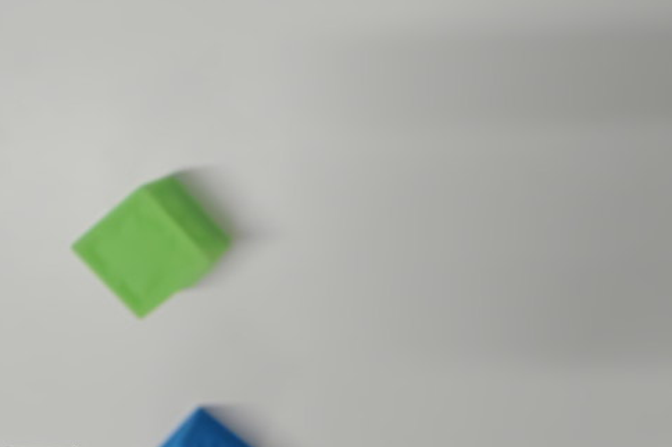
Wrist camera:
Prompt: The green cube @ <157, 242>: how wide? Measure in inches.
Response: I'd estimate 2.8in.

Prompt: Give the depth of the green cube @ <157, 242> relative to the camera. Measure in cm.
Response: 38.5cm, roughly.

